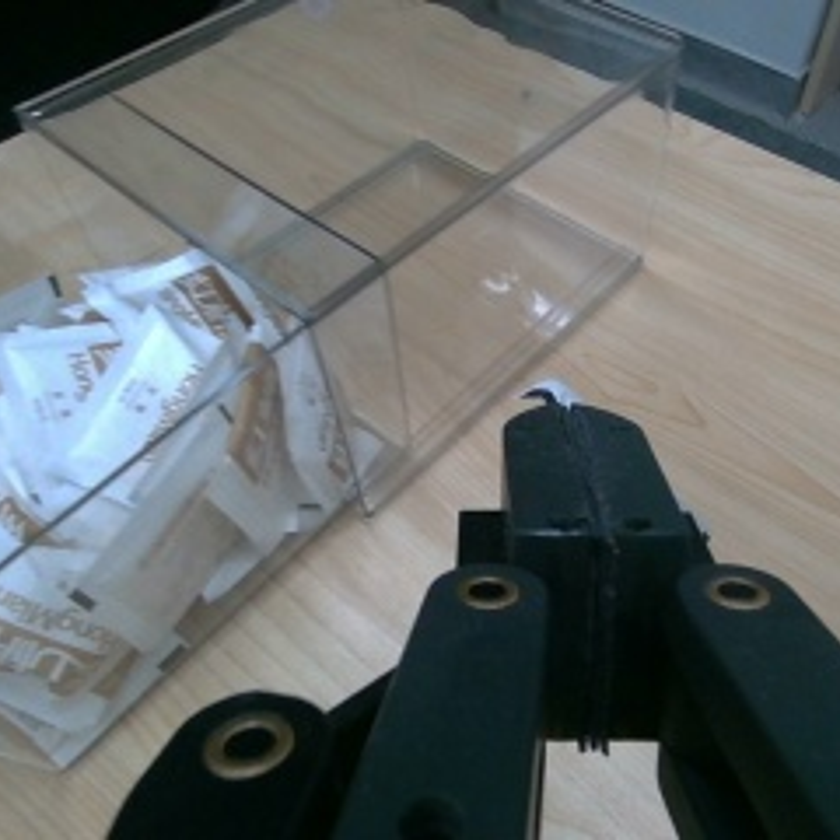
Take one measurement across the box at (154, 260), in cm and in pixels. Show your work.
True size ≈ 18.2 cm
Edges: (28, 107), (360, 508)
Size in the image = √((360 - 28)² + (508 - 107)²) = 521 px
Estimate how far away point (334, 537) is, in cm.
28.7
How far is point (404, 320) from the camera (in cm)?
23.9
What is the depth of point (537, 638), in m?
0.07
